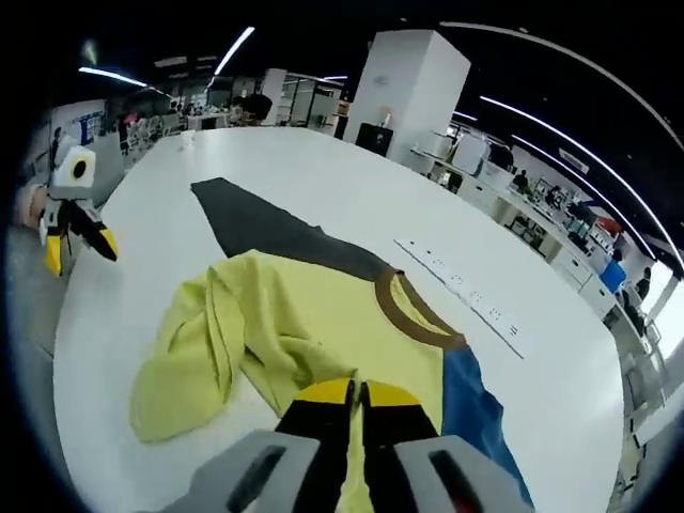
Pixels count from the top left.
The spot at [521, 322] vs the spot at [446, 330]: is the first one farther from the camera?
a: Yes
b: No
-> a
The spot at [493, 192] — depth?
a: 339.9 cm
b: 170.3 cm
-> b
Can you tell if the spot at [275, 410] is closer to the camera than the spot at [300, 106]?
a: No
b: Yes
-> b
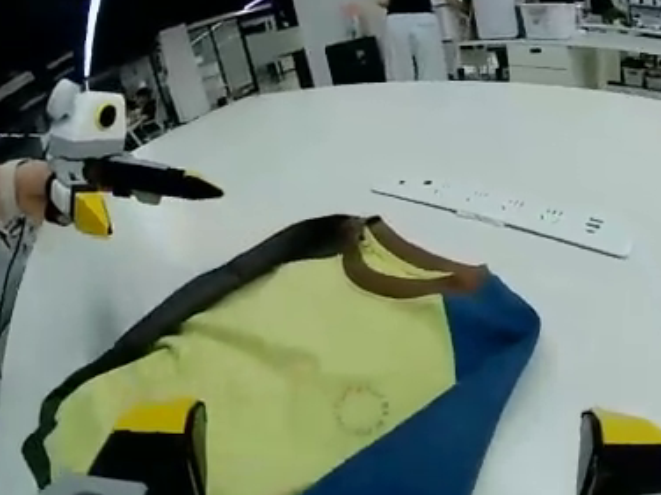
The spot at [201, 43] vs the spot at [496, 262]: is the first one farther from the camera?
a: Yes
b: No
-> a
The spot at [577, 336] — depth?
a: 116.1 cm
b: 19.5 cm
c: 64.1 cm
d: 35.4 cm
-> b
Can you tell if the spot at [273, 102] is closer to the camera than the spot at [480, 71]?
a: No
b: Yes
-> b
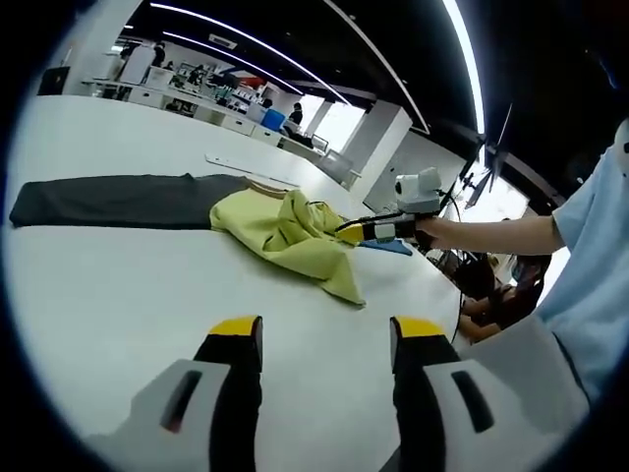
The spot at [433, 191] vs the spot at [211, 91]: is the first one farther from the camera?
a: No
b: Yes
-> a
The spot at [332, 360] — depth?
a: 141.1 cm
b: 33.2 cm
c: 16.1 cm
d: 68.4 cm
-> c
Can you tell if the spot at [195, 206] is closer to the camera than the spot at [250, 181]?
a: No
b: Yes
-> b
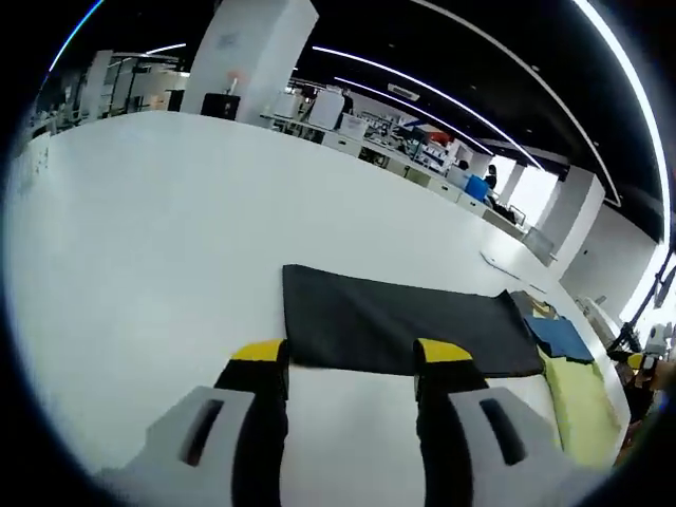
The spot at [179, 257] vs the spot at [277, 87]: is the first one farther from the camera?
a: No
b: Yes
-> a
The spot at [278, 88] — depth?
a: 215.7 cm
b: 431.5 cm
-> a
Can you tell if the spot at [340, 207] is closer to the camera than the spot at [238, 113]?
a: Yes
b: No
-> a
